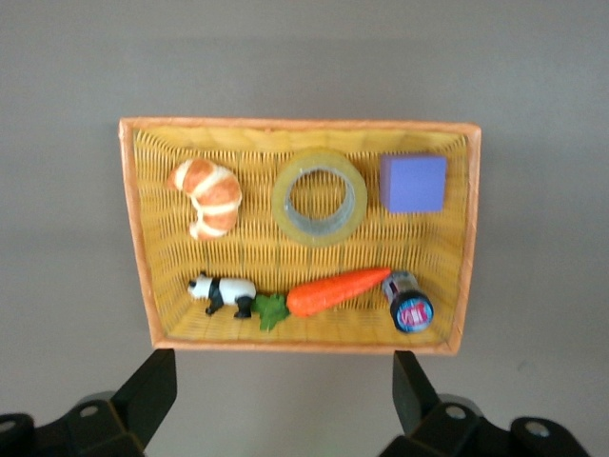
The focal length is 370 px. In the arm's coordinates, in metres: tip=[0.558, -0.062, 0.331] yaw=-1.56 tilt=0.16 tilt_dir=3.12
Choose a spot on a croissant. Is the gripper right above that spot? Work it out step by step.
Croissant: at (212, 188)
Where the gripper would land: (299, 228)
Gap right in the picture ≈ -0.098 m
Gap up in the picture ≈ 0.050 m
Picture right, in the arm's axes = (cos(yaw), sin(yaw)) = (cos(-1.56), sin(-1.56)) = (0.011, -1.000)
Picture up, in the arm's axes = (-sin(yaw), cos(yaw)) = (1.000, 0.011)
Move = gap right * picture right + gap up * picture up = -0.098 * (0.011, -1.000) + 0.050 * (1.000, 0.011) = (0.049, 0.099) m
Goal = tip + move = (0.558, -0.062) + (0.049, 0.099) = (0.607, 0.037) m
Distance to move = sqrt(0.049^2 + 0.099^2) = 0.110 m
Lined up (within 0.02 m)? 0.110 >= 0.02, so no
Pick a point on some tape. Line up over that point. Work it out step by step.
Tape: at (311, 232)
Where the gripper would land: (299, 228)
Gap right in the picture ≈ 0.014 m
Gap up in the picture ≈ -0.006 m
Picture right, in the arm's axes = (cos(yaw), sin(yaw)) = (cos(-1.56), sin(-1.56)) = (0.011, -1.000)
Picture up, in the arm's axes = (-sin(yaw), cos(yaw)) = (1.000, 0.011)
Move = gap right * picture right + gap up * picture up = 0.014 * (0.011, -1.000) + (-0.006) * (1.000, 0.011) = (-0.006, -0.014) m
Goal = tip + move = (0.558, -0.062) + (-0.006, -0.014) = (0.552, -0.076) m
Distance to move = sqrt((-0.006)^2 + (-0.014)^2) = 0.015 m
Already lined up (within 0.02 m)? 0.015 < 0.02, so yes
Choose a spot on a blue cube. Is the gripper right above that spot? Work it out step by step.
Blue cube: at (413, 180)
Where the gripper would land: (299, 228)
Gap right in the picture ≈ 0.127 m
Gap up in the picture ≈ 0.056 m
Picture right, in the arm's axes = (cos(yaw), sin(yaw)) = (cos(-1.56), sin(-1.56)) = (0.011, -1.000)
Picture up, in the arm's axes = (-sin(yaw), cos(yaw)) = (1.000, 0.011)
Move = gap right * picture right + gap up * picture up = 0.127 * (0.011, -1.000) + 0.056 * (1.000, 0.011) = (0.057, -0.126) m
Goal = tip + move = (0.558, -0.062) + (0.057, -0.126) = (0.615, -0.188) m
Distance to move = sqrt(0.057^2 + (-0.126)^2) = 0.138 m
Lined up (within 0.02 m)? 0.138 >= 0.02, so no
